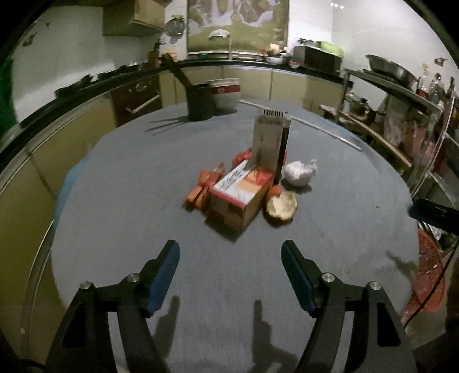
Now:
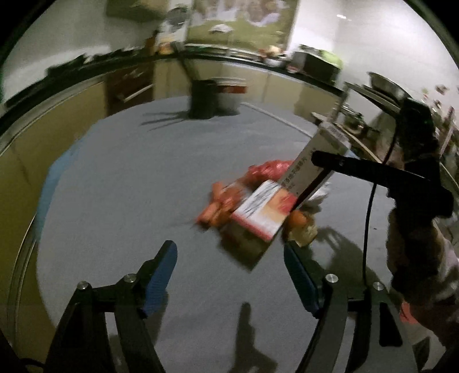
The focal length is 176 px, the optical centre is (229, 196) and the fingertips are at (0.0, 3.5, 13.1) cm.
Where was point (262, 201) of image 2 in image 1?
[239, 177]
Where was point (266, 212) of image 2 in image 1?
[242, 185]
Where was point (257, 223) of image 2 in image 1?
[232, 194]
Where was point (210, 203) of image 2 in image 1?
[197, 186]
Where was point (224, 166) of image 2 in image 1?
[216, 158]
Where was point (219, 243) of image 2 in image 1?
[205, 219]
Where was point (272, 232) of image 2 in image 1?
[246, 200]
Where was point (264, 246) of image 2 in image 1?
[241, 213]
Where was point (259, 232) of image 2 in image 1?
[234, 200]
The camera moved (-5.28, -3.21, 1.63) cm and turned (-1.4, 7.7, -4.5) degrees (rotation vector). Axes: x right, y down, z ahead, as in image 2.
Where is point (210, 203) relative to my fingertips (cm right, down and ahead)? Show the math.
In image 1: (197, 186)
Lens distortion: small
Without the rotation = (197, 186) rotated by (1.4, -7.7, 4.5) degrees = (173, 178)
Shift in x = 173 - 210 = -37 px
Pixels from centre = 173 - 229 = -56 px
Depth = (focal length · move right - pixels from centre · move ahead) / shift = (176 · (-5.28) - (-56) · 1.63) / (-37) = (-929.28 - (-91.28)) / (-37) = -838 / (-37) = 22.6 cm
Right of the camera = (x - centre x) · depth / focal length = (210 - 229) · 22.6 / 176 = -2.4 cm
Down from the camera = (y - centre y) · depth / focal length = (203 - 196) · 22.6 / 176 = 0.9 cm
Offset = (right, down, depth) - fingertips = (-2.4, 0.9, 22.6) - (0.0, 3.5, 13.1) = (-2.4, -2.6, 9.5) cm
Between the fingers? no
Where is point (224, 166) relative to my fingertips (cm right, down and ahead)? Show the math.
In image 1: (216, 158)
Lens distortion: small
Without the rotation = (216, 158) rotated by (1.4, -7.7, 4.5) degrees = (195, 151)
Shift in x = 195 - 224 = -29 px
Pixels from centre = 195 - 229 = -34 px
Depth = (focal length · move right - pixels from centre · move ahead) / shift = (176 · (-5.28) - (-34) · 1.63) / (-29) = (-929.28 - (-55.42)) / (-29) = -873.86 / (-29) = 30.1 cm
Right of the camera = (x - centre x) · depth / focal length = (224 - 229) · 30.1 / 176 = -0.9 cm
Down from the camera = (y - centre y) · depth / focal length = (166 - 196) · 30.1 / 176 = -5.1 cm
Offset = (right, down, depth) - fingertips = (-0.9, -5.1, 30.1) - (0.0, 3.5, 13.1) = (-0.9, -8.6, 17.0) cm
Between the fingers? no
